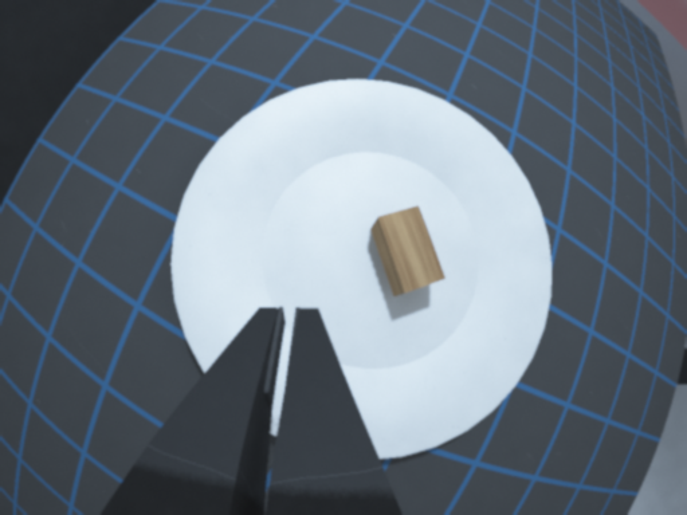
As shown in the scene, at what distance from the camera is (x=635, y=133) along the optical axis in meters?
0.251

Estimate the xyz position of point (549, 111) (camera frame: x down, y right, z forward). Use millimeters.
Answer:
(-127, 180, 234)

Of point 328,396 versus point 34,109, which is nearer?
point 328,396

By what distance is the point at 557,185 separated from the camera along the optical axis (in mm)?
219

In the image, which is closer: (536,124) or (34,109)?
(536,124)

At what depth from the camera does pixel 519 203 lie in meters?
0.193

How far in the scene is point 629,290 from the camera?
0.690 feet

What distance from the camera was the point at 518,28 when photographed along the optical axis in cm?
25.6

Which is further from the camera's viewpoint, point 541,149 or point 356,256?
point 541,149

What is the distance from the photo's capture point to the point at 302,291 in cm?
18.1

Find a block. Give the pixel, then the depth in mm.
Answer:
(407, 250), 167 mm

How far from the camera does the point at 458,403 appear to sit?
0.167 metres

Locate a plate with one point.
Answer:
[321, 251]

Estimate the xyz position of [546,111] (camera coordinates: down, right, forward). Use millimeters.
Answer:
(-126, 177, 234)

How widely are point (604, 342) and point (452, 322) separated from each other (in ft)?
0.468

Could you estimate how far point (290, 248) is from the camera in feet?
0.606

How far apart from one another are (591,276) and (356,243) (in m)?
0.185

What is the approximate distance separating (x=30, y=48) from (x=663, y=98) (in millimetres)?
881

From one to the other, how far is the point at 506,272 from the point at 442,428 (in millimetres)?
100
